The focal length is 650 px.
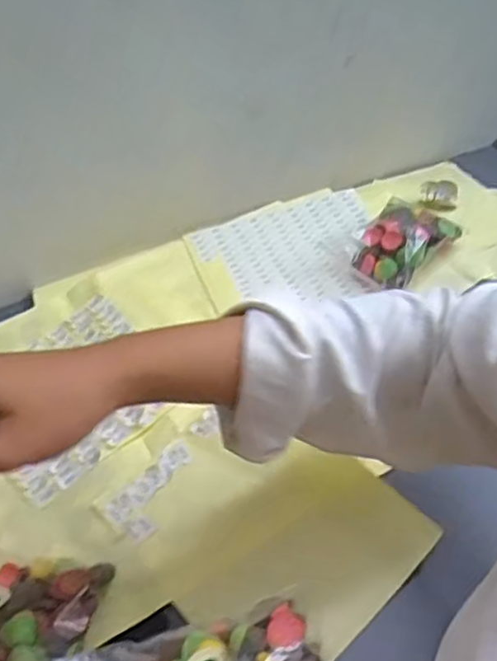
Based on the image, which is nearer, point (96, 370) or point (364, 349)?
point (96, 370)

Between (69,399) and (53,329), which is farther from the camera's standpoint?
(53,329)

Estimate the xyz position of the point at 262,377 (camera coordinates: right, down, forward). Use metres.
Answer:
(0.007, 0.024, 0.331)

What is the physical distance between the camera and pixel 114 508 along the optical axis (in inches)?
18.65

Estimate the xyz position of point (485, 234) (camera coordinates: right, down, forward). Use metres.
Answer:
(0.239, -0.097, 0.637)

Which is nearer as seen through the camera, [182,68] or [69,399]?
[69,399]

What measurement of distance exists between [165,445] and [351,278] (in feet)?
0.772

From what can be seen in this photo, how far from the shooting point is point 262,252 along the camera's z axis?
659mm

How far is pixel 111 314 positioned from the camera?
1.978 feet

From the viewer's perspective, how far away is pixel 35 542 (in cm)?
46.0

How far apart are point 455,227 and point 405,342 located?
0.317 meters

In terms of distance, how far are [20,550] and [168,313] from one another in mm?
242

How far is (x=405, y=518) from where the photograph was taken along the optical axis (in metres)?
0.442

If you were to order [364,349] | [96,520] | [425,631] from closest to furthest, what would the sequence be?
[364,349]
[425,631]
[96,520]

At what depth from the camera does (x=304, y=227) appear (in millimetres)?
678

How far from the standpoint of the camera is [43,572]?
0.421 meters

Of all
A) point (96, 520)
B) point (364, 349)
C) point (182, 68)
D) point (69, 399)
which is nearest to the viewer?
point (69, 399)

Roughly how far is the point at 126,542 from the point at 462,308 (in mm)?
277

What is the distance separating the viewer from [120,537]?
0.458 meters

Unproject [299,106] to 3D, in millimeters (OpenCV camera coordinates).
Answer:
(59, -260, 748)

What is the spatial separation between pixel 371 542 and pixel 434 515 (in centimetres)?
5.4

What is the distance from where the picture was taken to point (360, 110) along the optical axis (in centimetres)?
75.5

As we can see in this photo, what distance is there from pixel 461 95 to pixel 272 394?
0.635 m
